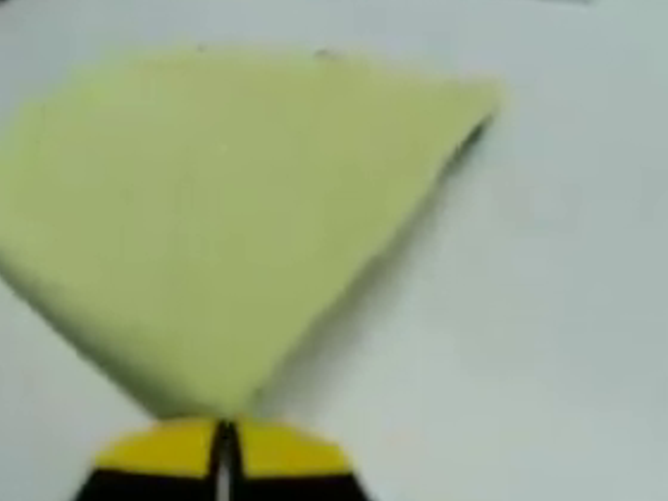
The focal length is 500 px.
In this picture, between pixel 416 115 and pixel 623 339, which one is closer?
pixel 623 339

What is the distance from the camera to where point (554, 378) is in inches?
5.45

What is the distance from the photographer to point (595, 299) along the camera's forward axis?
0.154 m

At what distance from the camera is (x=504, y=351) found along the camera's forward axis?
14.9 cm

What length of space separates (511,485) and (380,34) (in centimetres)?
30.7

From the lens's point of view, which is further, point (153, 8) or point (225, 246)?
point (153, 8)

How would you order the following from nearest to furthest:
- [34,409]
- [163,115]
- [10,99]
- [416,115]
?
[34,409], [416,115], [163,115], [10,99]

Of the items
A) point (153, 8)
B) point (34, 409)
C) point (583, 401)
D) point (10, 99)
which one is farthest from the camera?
point (153, 8)

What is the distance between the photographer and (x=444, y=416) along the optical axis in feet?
0.452

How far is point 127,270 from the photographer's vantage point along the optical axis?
0.196m

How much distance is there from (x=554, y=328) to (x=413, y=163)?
9.4 cm

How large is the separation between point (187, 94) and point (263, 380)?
226mm

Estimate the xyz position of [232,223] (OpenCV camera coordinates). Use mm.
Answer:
(-42, -11, 206)

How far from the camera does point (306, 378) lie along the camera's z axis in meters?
0.154

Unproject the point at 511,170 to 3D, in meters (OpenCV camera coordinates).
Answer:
(0.079, -0.032, 0.207)

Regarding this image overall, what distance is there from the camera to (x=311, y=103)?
0.872ft

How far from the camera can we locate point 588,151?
0.206 m

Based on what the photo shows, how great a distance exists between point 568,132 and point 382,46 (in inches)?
6.09

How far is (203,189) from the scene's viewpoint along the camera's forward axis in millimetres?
227

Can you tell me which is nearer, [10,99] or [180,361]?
[180,361]

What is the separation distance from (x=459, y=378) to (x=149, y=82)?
30.6 centimetres

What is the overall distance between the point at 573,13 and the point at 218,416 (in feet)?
1.154

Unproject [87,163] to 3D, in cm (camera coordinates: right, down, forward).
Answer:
(-14.7, -5.1, 27.0)
